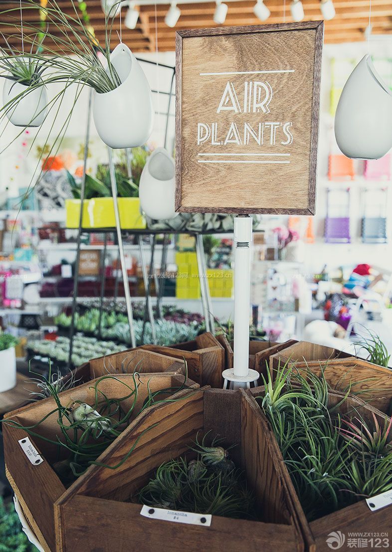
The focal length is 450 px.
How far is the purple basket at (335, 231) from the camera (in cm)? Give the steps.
Opposite edges: (337, 216), (337, 243)
Actual size ≈ 26.8 cm
Size in the image = 243 - 216 = 27 px
Depth = focal length × actual size / size in the image = 450 × 26.8 / 27 = 446.7 cm
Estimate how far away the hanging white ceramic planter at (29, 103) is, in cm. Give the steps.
Opposite edges: (17, 82), (17, 126)
Actual size ≈ 12.8 cm
Size in the image = 126 - 82 = 44 px
Depth = focal length × actual size / size in the image = 450 × 12.8 / 44 = 130.9 cm
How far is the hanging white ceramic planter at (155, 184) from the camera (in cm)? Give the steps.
Opposite edges: (157, 148), (161, 221)
Actual size ≈ 25.0 cm
Size in the image = √((161 - 157)² + (221 - 148)²) = 73 px
Depth = focal length × actual size / size in the image = 450 × 25.0 / 73 = 154.1 cm
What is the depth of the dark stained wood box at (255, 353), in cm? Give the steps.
Opposite edges: (216, 336), (297, 341)
Actual size ≈ 22.3 cm
Size in the image = √((297 - 216)² + (341 - 336)²) = 81 px
Depth = focal length × actual size / size in the image = 450 × 22.3 / 81 = 123.9 cm
